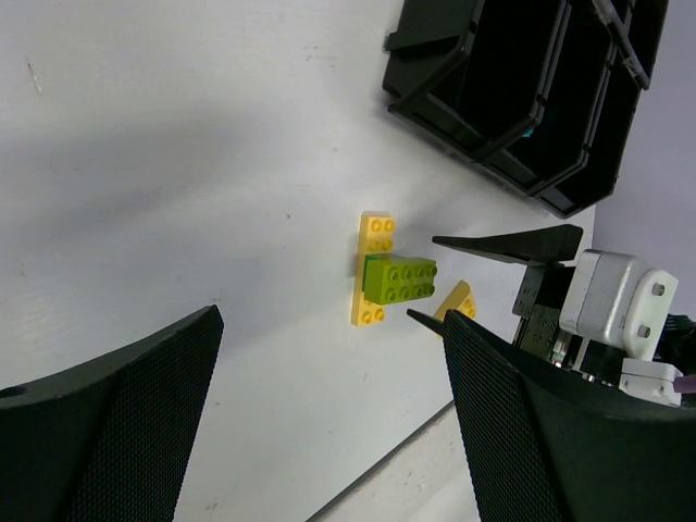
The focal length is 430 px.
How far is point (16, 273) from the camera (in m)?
0.206
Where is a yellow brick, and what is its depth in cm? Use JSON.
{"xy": [375, 239], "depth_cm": 36.1}
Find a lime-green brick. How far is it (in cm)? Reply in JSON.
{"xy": [395, 277], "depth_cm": 33.5}
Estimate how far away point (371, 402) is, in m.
0.413
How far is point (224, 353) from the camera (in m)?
0.293
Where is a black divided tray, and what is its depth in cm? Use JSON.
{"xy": [520, 82], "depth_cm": 37.1}
